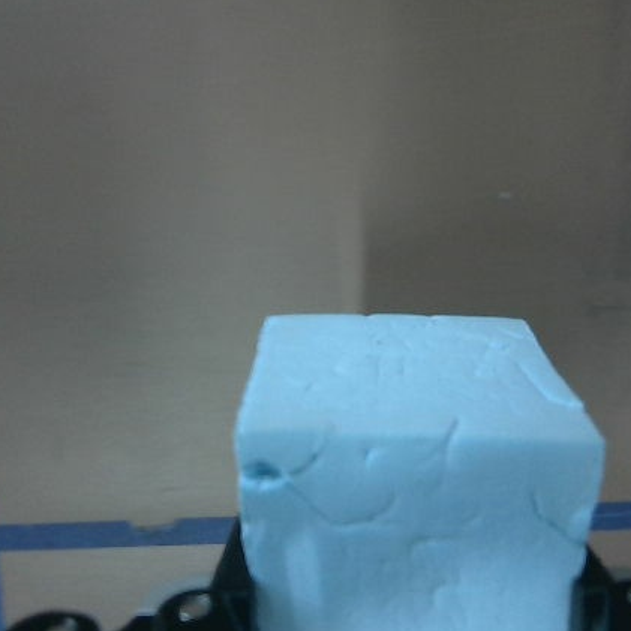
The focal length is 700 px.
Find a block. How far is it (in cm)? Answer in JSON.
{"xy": [420, 453], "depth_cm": 11.7}
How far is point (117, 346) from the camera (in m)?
0.22
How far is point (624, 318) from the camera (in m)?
0.21
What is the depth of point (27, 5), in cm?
20.3
